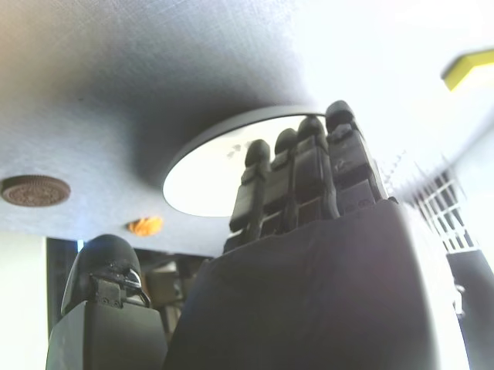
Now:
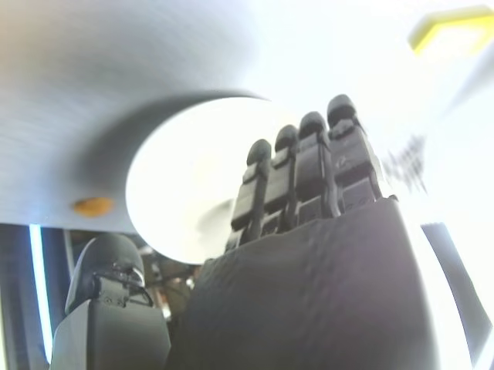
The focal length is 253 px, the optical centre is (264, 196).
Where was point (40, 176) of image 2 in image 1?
[108, 200]
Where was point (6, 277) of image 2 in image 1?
[55, 289]
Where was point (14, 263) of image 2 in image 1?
[62, 276]
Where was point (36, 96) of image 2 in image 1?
[123, 135]
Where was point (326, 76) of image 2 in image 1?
[363, 112]
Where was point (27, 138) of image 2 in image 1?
[107, 168]
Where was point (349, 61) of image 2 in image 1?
[386, 98]
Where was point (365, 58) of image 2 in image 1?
[401, 95]
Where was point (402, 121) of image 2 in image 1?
[435, 148]
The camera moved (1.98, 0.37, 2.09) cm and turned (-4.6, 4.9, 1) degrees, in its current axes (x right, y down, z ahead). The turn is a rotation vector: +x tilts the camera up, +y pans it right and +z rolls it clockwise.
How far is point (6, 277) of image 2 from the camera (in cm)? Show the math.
Same point in image 1: (55, 289)
Lens distortion: too large to triangulate
Depth ≈ 45.0 cm
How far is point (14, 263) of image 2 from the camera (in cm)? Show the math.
Same point in image 1: (62, 276)
Lens distortion: too large to triangulate
Depth ≈ 47.3 cm
